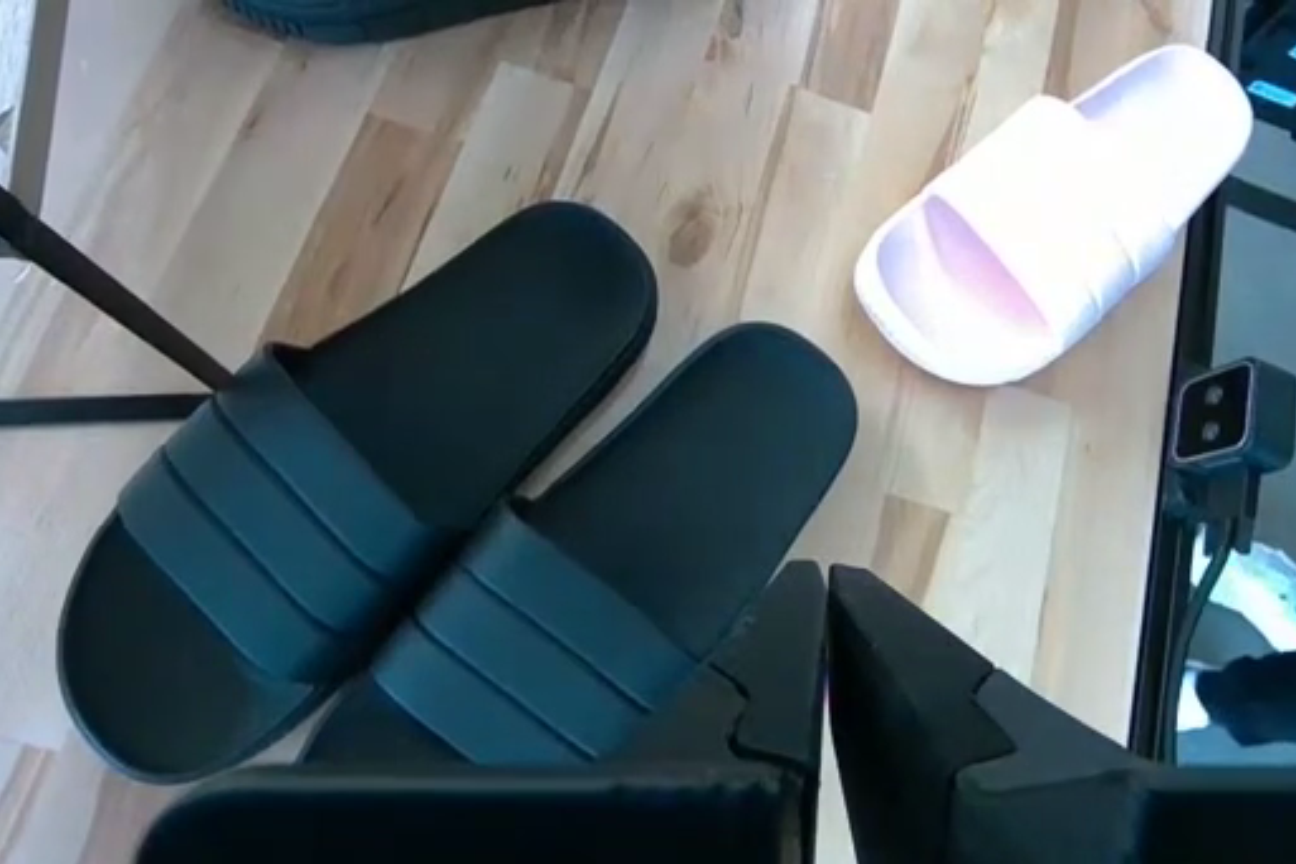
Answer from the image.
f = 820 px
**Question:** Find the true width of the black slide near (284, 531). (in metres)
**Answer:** About 0.09 meters

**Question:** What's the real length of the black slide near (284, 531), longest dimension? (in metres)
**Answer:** About 0.25 meters

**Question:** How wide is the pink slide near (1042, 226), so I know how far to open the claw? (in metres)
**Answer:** About 0.09 meters

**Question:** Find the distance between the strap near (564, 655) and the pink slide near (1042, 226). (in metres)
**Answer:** About 0.26 meters

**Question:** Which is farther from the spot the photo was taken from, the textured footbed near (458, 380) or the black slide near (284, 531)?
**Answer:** The textured footbed

